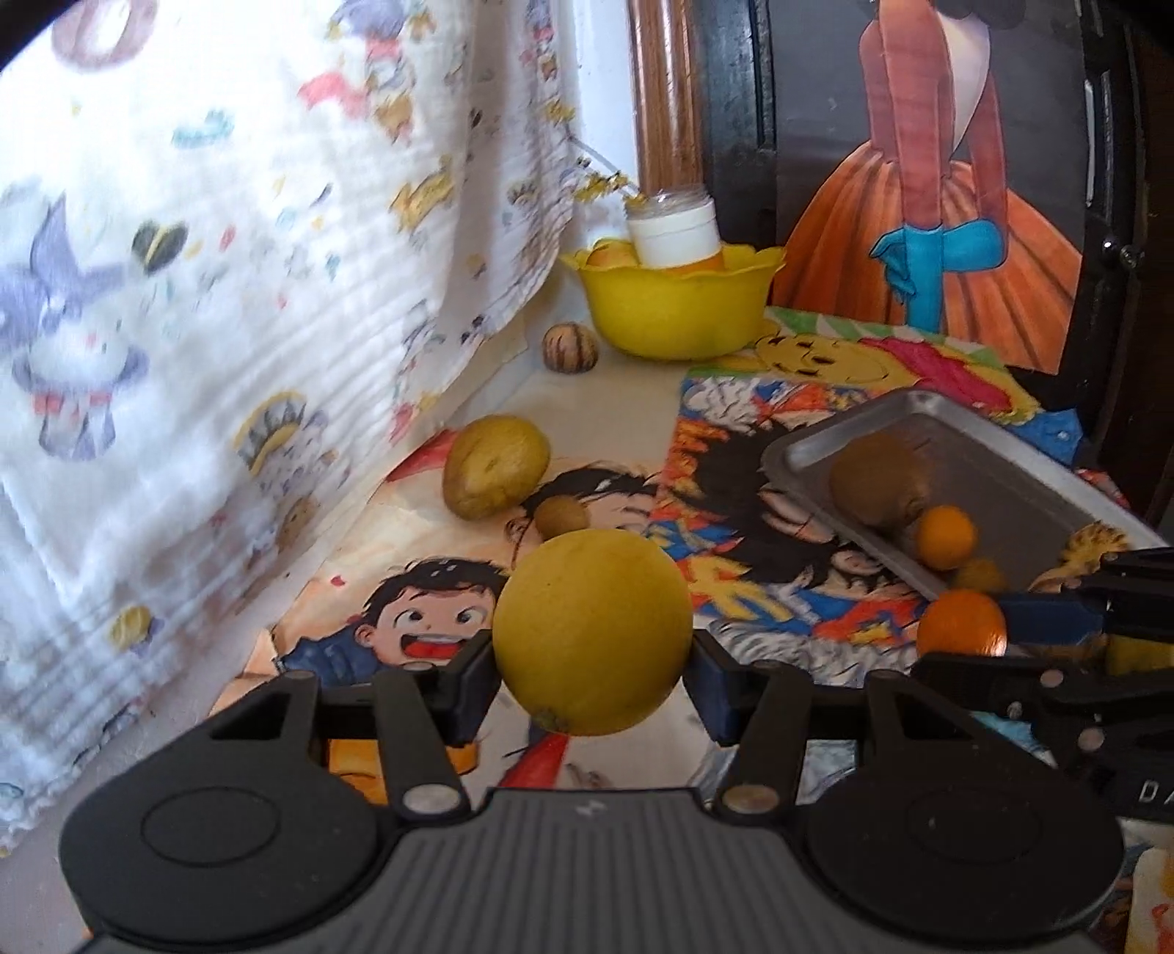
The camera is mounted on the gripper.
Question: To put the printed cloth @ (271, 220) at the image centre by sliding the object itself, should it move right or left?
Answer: Right

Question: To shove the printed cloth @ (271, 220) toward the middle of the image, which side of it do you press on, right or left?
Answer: Left

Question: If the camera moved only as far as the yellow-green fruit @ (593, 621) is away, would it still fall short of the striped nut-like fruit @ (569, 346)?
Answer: Yes

